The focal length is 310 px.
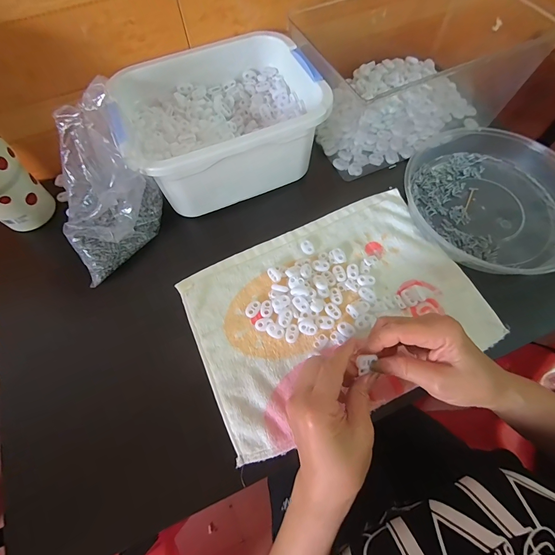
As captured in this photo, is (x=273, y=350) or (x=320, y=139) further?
(x=320, y=139)

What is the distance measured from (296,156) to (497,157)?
315 millimetres

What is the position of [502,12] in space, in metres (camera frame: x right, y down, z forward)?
(0.341, -0.401, 0.469)

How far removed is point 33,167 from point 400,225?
53.0 centimetres

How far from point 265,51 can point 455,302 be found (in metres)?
0.426

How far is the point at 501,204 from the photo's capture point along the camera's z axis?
0.442m

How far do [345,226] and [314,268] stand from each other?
0.085m

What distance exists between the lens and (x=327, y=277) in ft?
1.285

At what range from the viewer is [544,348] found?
648mm

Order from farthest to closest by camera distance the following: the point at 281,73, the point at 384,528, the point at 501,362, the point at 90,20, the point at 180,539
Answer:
the point at 180,539, the point at 501,362, the point at 281,73, the point at 90,20, the point at 384,528

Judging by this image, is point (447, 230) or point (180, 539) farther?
point (180, 539)

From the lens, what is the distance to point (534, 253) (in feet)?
1.327

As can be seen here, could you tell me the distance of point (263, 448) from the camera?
0.317 meters

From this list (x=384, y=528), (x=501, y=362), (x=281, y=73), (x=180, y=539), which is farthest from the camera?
(x=180, y=539)

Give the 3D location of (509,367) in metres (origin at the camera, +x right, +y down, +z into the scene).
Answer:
(0.509, 0.198, 0.680)

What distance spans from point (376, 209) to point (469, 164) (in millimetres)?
175

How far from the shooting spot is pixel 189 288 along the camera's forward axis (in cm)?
39.3

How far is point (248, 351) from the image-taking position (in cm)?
35.8

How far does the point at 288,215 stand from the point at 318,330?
24.7 cm

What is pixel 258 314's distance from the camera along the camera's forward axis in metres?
0.374

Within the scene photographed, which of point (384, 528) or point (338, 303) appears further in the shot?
point (338, 303)

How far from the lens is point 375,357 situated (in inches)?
11.79

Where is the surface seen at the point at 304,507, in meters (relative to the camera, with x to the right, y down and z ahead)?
(0.023, 0.194, 0.260)
